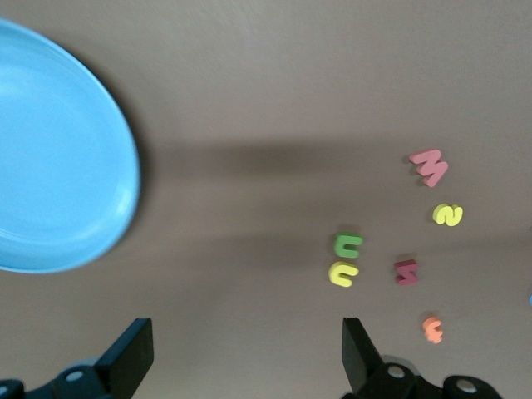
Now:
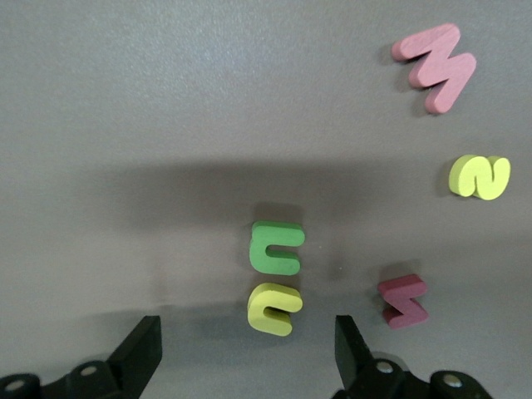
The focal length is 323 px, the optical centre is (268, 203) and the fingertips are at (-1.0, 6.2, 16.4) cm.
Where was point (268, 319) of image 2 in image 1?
[340, 278]
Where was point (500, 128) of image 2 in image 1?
[459, 192]
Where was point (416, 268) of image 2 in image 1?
[413, 256]
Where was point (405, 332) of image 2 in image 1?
[406, 288]
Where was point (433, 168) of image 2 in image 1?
[425, 209]
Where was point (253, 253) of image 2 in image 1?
[337, 247]
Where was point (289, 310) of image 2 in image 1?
[351, 274]
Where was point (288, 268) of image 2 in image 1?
[353, 254]
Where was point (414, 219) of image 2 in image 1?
[414, 233]
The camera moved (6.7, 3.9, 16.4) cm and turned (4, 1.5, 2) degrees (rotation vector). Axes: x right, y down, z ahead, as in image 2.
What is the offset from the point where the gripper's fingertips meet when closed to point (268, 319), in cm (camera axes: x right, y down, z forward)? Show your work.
Match in image 1: (340, 278)
Lens distortion: small
Without the rotation = (340, 278) rotated by (-4, -1.5, -2) degrees = (335, 299)
Disparity in x = 335 - 268 = 67 px
Pixels from centre = 335 - 268 = 67 px
Depth = (focal length * move right - pixels from centre * move ahead) / disparity = (323 * 6.7 - 67 * 16.4) / 67 = (2164.1 - 1098.8) / 67 = 1065.3 / 67 = 15.9 cm
Right of the camera = (x - centre x) * depth / focal length = (268 - 268) * 15.9 / 323 = 0.0 cm
Down from the camera = (y - centre y) * depth / focal length = (319 - 203) * 15.9 / 323 = 5.7 cm
From the fingertips = (right, down, depth) - fingertips = (0.0, 5.7, 15.9) - (-1.0, 6.2, 16.4) = (1.0, -0.5, -0.5) cm
If I closed now, would that point be between the fingertips? yes
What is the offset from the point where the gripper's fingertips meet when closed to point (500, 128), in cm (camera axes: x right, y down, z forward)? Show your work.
Match in image 1: (459, 192)
Lens distortion: small
Without the rotation = (459, 192) rotated by (-4, -1.5, -2) degrees = (448, 208)
Disparity in y = 208 - 128 = 80 px
Pixels from centre = 208 - 203 = 5 px
Depth = (focal length * move down - pixels from centre * move ahead) / disparity = (323 * 3.9 - 5 * 16.4) / 80 = (1259.7 - 82) / 80 = 1177.7 / 80 = 14.7 cm
Right of the camera ~ 10.7 cm
Down from the camera ~ -3.5 cm
From the fingertips = (right, down, depth) - fingertips = (10.7, -3.5, 14.7) - (-1.0, 6.2, 16.4) = (11.7, -9.7, -1.7) cm
If I closed now, would that point be between the fingertips? no
